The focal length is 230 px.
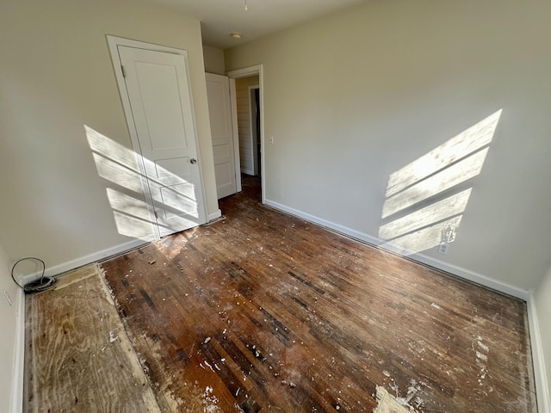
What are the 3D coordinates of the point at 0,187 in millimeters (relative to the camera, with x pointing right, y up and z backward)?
(-2194, 154, -1812)

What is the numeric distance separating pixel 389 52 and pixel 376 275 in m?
2.15

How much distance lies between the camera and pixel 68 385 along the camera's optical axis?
4.30 ft

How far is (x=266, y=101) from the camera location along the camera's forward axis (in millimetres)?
3338

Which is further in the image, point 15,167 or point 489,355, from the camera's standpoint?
point 15,167

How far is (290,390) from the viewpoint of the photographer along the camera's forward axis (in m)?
1.30

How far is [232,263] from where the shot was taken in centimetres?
242

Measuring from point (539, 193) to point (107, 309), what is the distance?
11.5ft

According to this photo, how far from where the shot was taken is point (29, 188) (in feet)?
6.34

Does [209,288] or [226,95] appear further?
[226,95]

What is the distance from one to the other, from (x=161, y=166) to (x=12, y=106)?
118cm

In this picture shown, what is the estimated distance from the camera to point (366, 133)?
249 centimetres

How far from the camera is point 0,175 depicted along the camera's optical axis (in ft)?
5.89

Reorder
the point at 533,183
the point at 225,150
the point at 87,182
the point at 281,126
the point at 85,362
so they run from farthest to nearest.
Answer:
the point at 225,150
the point at 281,126
the point at 87,182
the point at 533,183
the point at 85,362

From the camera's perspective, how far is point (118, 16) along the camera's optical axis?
6.81ft

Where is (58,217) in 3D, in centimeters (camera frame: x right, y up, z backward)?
(-202, -10, -212)

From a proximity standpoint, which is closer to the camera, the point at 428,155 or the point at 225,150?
the point at 428,155

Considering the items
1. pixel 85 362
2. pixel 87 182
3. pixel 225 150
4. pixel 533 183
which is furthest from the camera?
pixel 225 150

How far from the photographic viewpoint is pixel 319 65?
2658 millimetres

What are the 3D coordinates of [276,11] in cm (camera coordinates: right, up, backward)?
(1, 202, -235)

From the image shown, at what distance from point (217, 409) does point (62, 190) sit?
2227mm

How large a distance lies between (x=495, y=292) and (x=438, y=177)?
44.5 inches

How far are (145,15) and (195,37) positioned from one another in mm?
521
